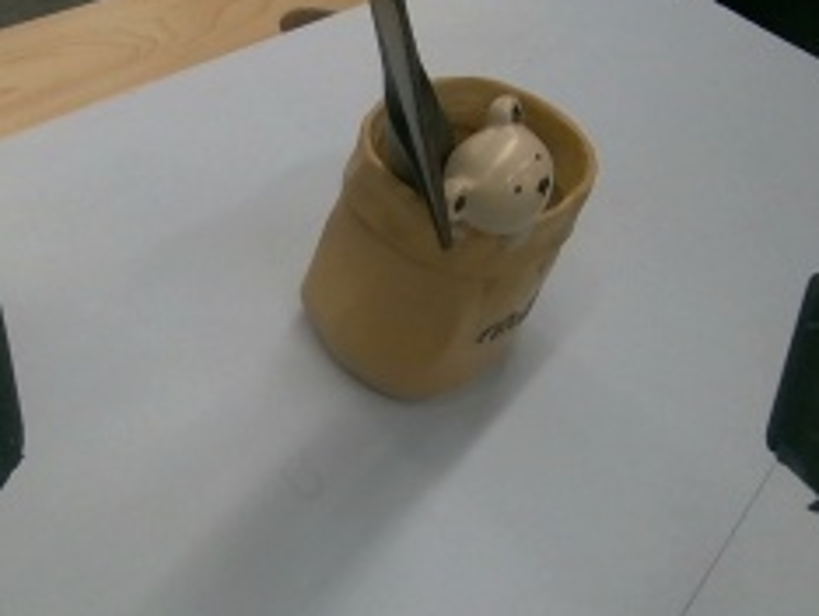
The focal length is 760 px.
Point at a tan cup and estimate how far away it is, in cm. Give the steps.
Pixel: (414, 309)
Edges: (344, 187), (541, 285)
Size in pixels = sqrt((541 - 344)^2 + (285 - 187)^2) = 220 px
Actual size: about 6.8 cm
Distance = focal length * actual size / size in pixels = 760 * 6.8 / 220 = 23.5 cm
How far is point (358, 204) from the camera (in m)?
0.223
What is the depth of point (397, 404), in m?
0.261
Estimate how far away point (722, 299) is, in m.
0.326
